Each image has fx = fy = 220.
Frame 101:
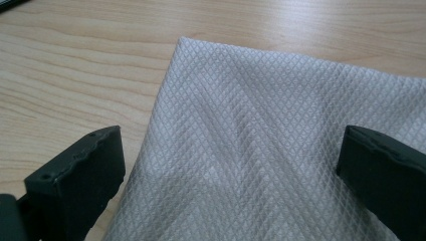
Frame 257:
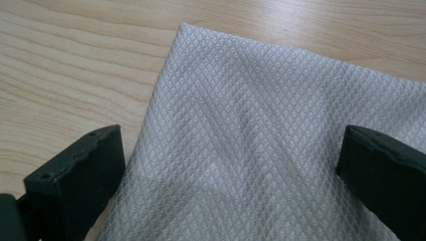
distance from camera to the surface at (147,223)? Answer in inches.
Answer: The surface at (147,223) sits about 3.0 inches away.
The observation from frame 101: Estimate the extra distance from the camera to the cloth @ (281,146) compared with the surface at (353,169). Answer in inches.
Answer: 1.1 inches behind.
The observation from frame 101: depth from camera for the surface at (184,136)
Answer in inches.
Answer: Approximately 4.3 inches.
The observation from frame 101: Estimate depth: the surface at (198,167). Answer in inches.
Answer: It's 4.0 inches away.
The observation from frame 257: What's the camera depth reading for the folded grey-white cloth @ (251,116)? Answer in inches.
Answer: Close to 4.0 inches.
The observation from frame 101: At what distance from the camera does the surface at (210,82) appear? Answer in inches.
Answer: About 4.5 inches from the camera.
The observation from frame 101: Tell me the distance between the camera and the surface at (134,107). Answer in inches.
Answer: That's 4.8 inches.
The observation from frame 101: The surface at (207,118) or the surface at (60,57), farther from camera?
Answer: The surface at (60,57) is the more distant one.
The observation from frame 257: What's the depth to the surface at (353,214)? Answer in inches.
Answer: Close to 3.3 inches.
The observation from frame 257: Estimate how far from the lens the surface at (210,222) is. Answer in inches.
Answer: It's about 3.4 inches away.
